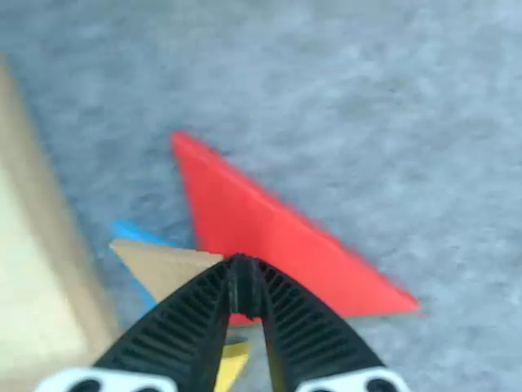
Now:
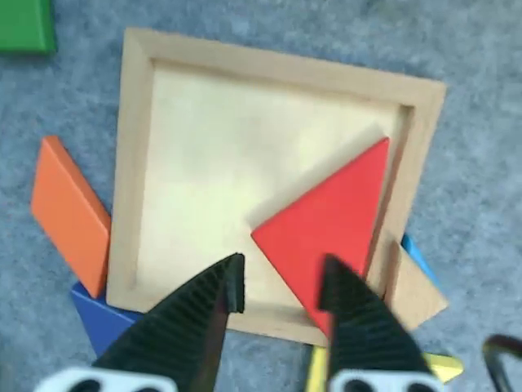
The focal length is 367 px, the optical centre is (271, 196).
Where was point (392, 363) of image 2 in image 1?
on the gripper
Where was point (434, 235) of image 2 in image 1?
[130, 206]
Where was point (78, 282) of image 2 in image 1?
out of view
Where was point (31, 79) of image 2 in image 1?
out of view
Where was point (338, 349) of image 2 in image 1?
on the gripper
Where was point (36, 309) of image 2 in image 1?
out of view
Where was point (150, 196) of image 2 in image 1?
out of view
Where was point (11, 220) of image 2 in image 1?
out of view
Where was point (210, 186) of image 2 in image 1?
out of view
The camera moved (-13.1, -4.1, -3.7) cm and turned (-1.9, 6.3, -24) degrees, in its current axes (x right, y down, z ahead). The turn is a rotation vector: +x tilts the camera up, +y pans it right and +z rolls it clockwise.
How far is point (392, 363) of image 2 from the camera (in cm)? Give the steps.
Same point in image 1: it moves with the camera, so can't triangulate
Depth by eye ≈ 8.0 cm
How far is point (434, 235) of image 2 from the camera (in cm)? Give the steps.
Same point in image 1: (130, 206)
Lens distortion: small
Without the rotation = (130, 206) rotated by (1.9, -6.3, 24) degrees = (94, 124)
Parallax in x = 94 − 434 = -340 px
Pixels from centre = 94 − 271 = -177 px
Depth = (focal length × move right − pixels from centre × move ahead) / parallax = (367 × (-13.1) − (-177) × (-3.7)) / (-340) = (-4807.7 − 654.9) / (-340) = -5462.6 / (-340) = 16.1 cm
